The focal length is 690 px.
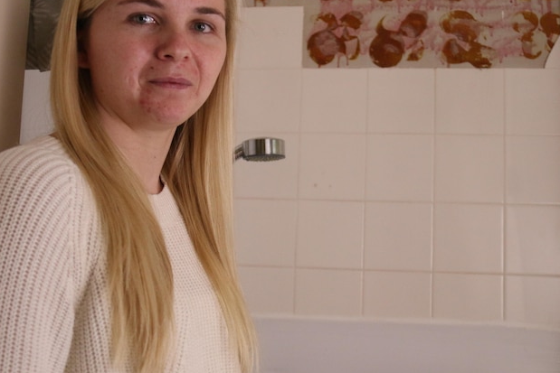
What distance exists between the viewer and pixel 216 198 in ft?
3.33

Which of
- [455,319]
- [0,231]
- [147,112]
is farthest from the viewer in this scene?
[455,319]

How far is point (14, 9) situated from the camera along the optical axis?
2.51 ft

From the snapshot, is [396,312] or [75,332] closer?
[75,332]

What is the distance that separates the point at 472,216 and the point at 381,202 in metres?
0.24

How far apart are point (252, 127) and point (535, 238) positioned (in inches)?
32.0

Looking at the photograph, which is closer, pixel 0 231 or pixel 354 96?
pixel 0 231

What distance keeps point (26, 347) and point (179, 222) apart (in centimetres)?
35

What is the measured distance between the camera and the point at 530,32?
6.11 feet

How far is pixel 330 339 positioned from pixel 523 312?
1.65 feet

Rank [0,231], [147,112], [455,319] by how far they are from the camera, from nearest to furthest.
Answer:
[0,231], [147,112], [455,319]

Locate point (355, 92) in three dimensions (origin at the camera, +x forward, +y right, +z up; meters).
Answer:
(1.91, 0.21, 0.26)

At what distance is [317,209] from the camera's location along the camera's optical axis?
6.23ft

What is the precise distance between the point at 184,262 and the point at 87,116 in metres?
0.21

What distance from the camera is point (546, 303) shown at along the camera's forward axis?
1.80 meters

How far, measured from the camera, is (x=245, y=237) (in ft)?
6.31

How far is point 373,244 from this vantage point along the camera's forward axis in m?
1.87

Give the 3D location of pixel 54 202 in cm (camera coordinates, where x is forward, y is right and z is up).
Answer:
(64, -21, -1)

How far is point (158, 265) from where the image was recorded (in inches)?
29.2

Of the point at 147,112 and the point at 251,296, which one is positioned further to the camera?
the point at 251,296

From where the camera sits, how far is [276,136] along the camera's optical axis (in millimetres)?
1924

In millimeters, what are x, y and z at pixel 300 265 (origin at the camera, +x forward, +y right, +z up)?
(1892, 57, -214)

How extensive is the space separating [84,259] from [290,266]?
49.8 inches
